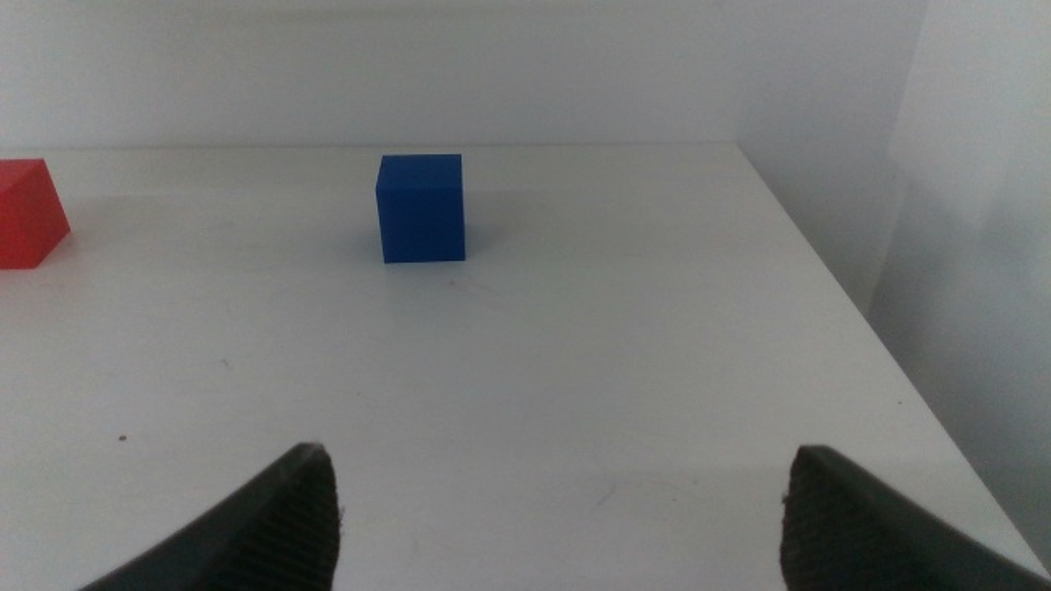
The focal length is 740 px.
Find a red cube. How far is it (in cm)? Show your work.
Pixel: (30, 214)
Opposite edges: (35, 160), (35, 266)
Span in the image = 266 - 160 = 106 px
Actual span ~ 6.7 cm
Distance = focal length * actual span / span in the image = 740 * 6.7 / 106 = 46.8 cm
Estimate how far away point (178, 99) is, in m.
0.617
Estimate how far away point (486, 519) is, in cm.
29.8
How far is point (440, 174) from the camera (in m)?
0.459
